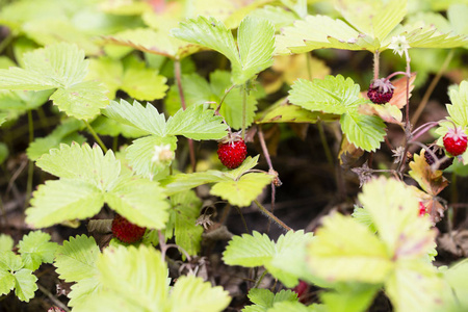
[request] what is distance of the green leaf at (x=322, y=36) to the camera
I need it in mm.
[reply] about 260 mm
[request] What's the z-distance of the red strawberry at (x=232, y=151) from the camera? I need it in mm.
[reply] about 236 mm
[request] For this image, determine the depth of the surface at (x=69, y=192). I need it in mm.
[reply] about 215 mm
[request] How much more remote from the camera is the surface at (x=87, y=26) than the surface at (x=329, y=240)? I need it in mm.
[reply] about 178 mm
[request] how far the red strawberry at (x=232, y=151) from the green leaf at (x=322, y=36)
I need it in mm.
[reply] about 69 mm
